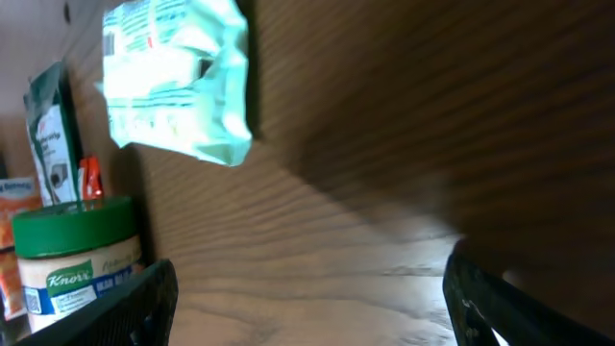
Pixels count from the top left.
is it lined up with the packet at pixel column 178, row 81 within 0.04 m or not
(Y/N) N
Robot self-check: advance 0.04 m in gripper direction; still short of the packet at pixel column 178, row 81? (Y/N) Y
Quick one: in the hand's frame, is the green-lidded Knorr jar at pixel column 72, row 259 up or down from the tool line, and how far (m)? down 0.051 m
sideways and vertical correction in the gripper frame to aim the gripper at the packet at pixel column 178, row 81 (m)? left 0.055 m; up 0.051 m
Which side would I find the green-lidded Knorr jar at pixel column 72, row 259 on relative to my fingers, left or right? left
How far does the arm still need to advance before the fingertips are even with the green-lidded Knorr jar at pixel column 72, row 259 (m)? roughly 0.070 m
